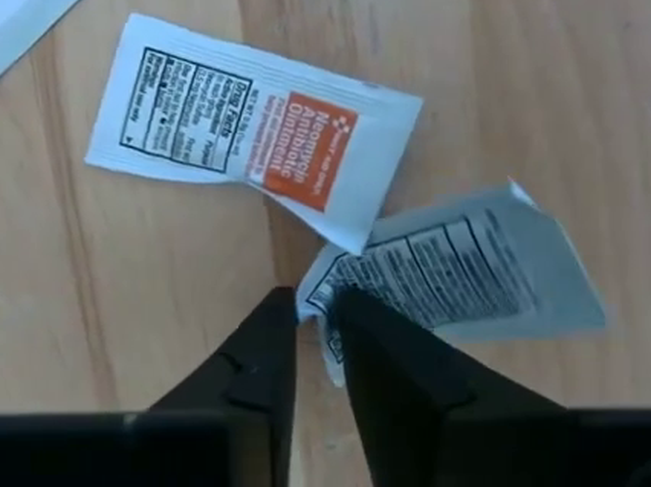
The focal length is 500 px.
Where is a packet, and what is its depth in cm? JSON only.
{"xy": [223, 113], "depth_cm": 10.4}
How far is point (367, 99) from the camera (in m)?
0.101
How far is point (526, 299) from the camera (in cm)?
9.7
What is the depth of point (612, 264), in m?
0.103
